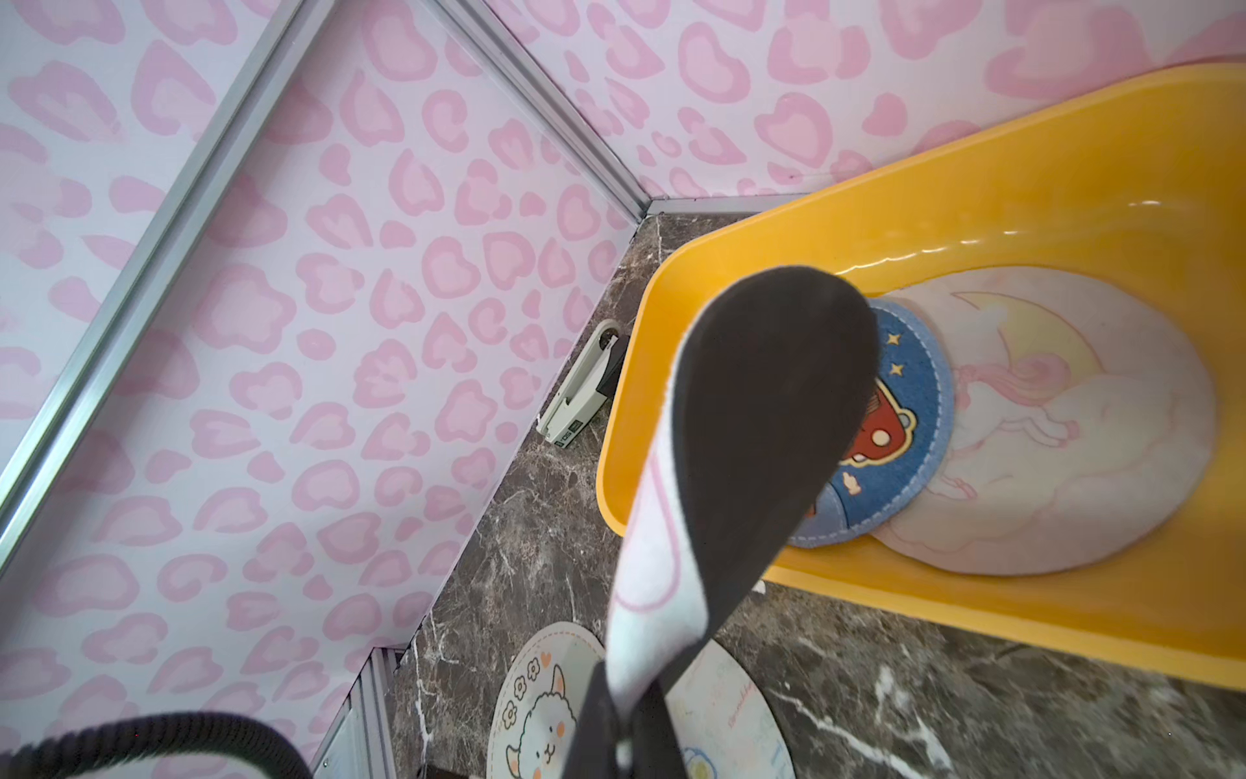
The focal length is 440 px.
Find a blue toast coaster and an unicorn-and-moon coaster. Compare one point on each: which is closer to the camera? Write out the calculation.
Blue toast coaster: at (893, 458), depth ≈ 26.5 cm
Unicorn-and-moon coaster: at (1084, 393), depth ≈ 22.3 cm
Compare the depths: 22.3 < 26.5
Closer to the camera: unicorn-and-moon coaster
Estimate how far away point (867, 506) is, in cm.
26.5
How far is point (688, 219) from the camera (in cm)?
53.2
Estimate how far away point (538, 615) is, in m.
0.44
